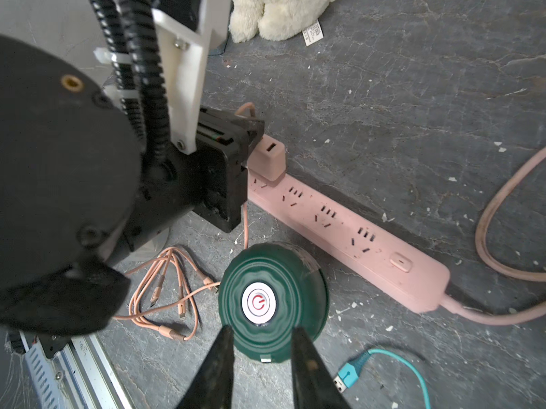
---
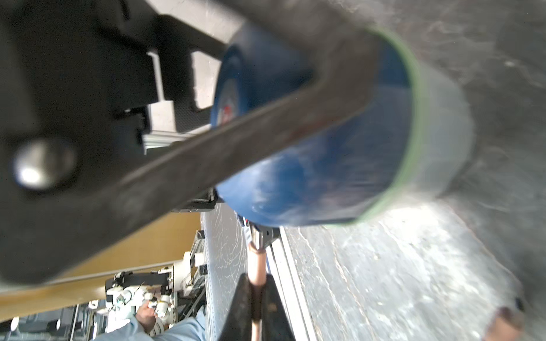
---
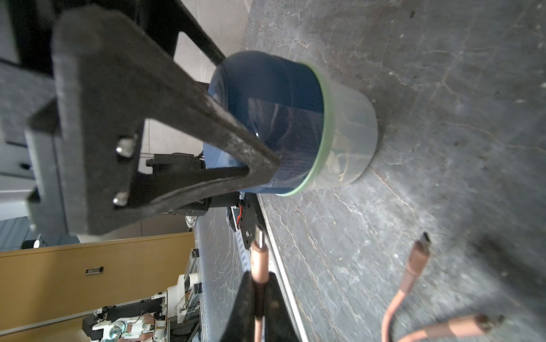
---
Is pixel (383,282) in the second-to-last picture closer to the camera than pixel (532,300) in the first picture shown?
yes
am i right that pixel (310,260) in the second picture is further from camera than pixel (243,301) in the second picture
yes
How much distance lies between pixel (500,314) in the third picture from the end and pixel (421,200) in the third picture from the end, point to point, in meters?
0.113 meters
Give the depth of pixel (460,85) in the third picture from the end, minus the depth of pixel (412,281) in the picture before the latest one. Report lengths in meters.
0.143 meters
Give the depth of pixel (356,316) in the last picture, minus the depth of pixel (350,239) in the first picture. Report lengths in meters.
-0.069 meters
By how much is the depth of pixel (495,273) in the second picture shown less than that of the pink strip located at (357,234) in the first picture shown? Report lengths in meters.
0.126 meters
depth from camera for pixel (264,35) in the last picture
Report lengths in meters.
0.303 meters
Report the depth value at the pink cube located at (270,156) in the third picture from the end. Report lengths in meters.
0.230 meters
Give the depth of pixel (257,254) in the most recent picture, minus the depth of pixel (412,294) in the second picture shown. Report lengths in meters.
-0.047 meters
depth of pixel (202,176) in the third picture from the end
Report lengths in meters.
0.158 meters
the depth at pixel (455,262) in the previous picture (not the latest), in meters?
0.107 meters
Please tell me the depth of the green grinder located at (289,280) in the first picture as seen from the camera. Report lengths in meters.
0.161 meters
